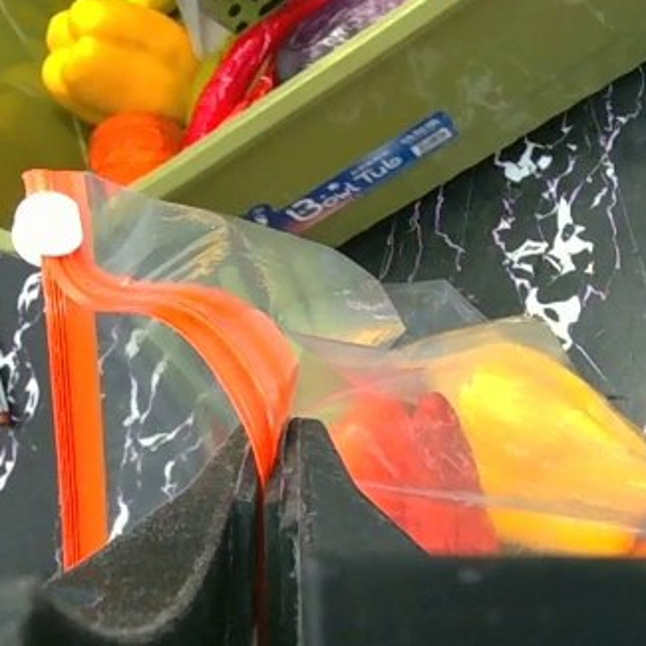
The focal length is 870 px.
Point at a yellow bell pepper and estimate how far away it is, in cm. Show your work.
Pixel: (122, 64)
Edge pixels: (46, 60), (197, 60)
Apparent span = 197 − 46 = 151 px
Actual span ≈ 8.4 cm
Distance from the camera = focal length × actual span / apparent span = 870 × 8.4 / 151 = 48.4 cm
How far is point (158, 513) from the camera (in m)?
0.100
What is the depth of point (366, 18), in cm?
38.6
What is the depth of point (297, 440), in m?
0.131
